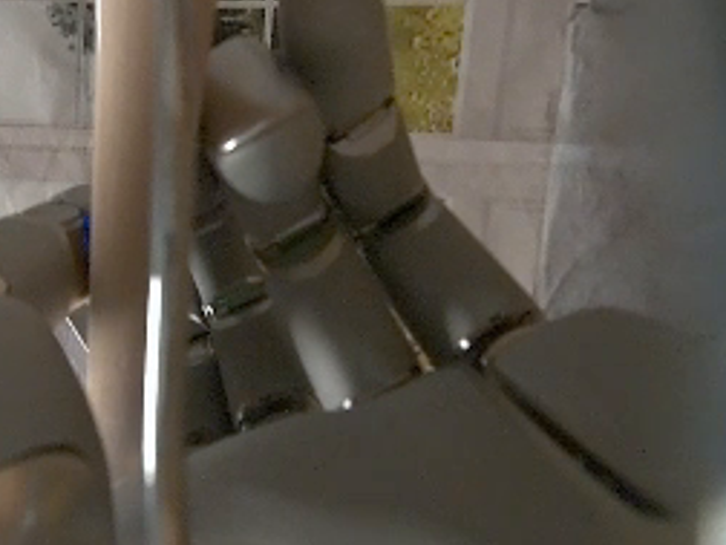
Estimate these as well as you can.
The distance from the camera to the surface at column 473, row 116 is 447 millimeters.
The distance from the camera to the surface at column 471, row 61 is 439 millimeters.
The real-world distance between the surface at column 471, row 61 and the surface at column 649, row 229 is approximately 147 millimeters.
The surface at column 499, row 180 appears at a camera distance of 456 millimeters.
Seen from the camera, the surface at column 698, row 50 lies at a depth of 436 millimeters.
